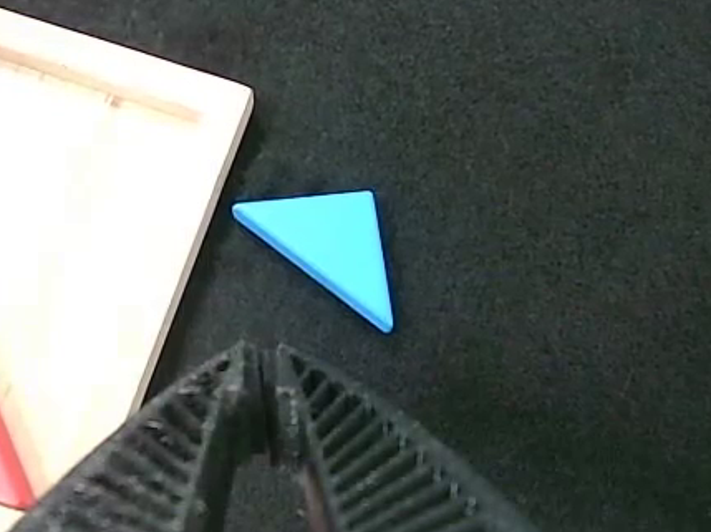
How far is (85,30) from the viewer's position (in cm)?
19.4

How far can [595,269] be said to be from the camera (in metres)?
0.191

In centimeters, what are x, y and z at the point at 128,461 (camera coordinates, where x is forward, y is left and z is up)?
(10.0, 3.1, -2.6)

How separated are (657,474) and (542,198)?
0.234ft

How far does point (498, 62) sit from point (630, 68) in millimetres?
36

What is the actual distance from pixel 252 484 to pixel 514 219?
0.091 m

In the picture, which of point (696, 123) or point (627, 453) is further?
point (696, 123)

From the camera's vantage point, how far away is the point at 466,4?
8.25 inches

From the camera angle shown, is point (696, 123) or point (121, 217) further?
point (696, 123)

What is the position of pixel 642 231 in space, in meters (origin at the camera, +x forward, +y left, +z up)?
(0.196, -0.073, 0.009)

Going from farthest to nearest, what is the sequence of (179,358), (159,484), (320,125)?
(320,125), (179,358), (159,484)

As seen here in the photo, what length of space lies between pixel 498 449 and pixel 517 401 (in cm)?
1.2

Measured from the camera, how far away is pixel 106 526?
0.293 ft

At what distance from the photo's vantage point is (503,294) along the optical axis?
18.7 centimetres

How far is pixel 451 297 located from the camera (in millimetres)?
185

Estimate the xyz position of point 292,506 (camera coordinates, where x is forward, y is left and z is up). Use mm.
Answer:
(167, 14, -54)

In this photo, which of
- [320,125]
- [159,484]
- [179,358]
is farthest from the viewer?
[320,125]

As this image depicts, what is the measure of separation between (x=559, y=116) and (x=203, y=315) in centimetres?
10.7

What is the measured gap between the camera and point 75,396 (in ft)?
0.542

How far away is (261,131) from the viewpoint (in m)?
0.192

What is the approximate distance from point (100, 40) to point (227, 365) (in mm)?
110

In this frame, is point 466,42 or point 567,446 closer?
point 567,446

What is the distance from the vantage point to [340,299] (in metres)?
0.180
